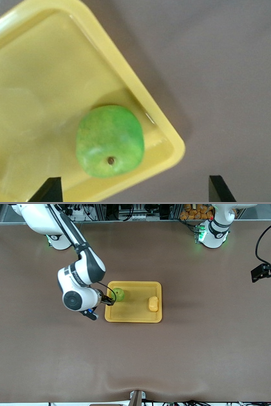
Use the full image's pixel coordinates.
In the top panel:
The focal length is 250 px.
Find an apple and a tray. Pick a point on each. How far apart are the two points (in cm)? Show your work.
Apple: pixel (109, 141), depth ~ 25.3 cm
Tray: pixel (22, 82), depth ~ 27.5 cm
Difference across the image ~ 11.8 cm
Depth difference = 27.5 - 25.3 = 2.2 cm
Straight-line distance = sqrt(difference across the image**2 + depth difference**2) = sqrt(11.8**2 + 2.2**2) = 12.0 cm
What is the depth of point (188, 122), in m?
0.343
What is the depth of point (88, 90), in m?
0.291
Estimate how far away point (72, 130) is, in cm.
32.2
